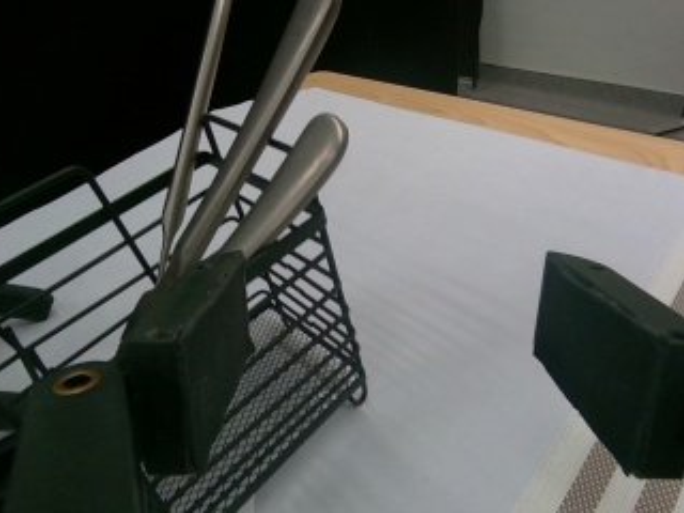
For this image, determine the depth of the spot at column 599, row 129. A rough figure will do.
~43 centimetres

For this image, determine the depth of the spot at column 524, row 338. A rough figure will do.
~26 centimetres

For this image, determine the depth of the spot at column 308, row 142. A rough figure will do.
~14 centimetres

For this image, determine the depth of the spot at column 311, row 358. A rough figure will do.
~27 centimetres

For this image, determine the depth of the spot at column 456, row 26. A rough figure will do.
~134 centimetres

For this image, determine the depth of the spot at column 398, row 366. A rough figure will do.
~26 centimetres

